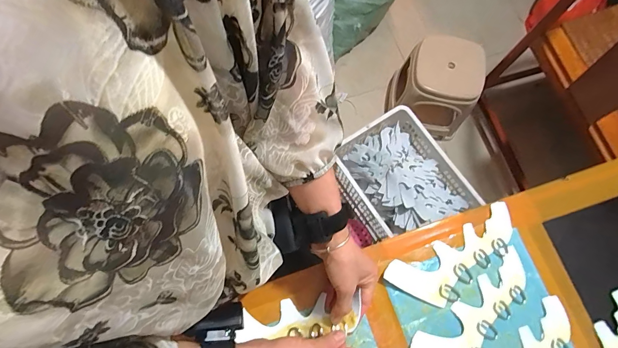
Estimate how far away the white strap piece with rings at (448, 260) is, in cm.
48.4
